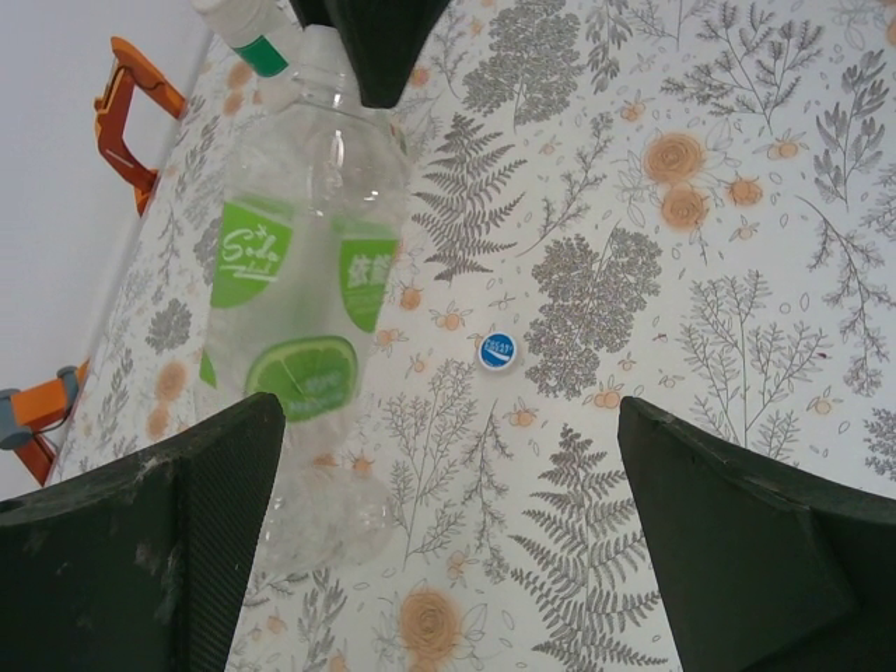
the blue cap at pixel 496,350 aperture needed - 2.6 centimetres
distance from camera to the blue cap at pixel 496,350 - 38.8 centimetres
the green cap at pixel 259,53 distance from lens - 34.7 centimetres
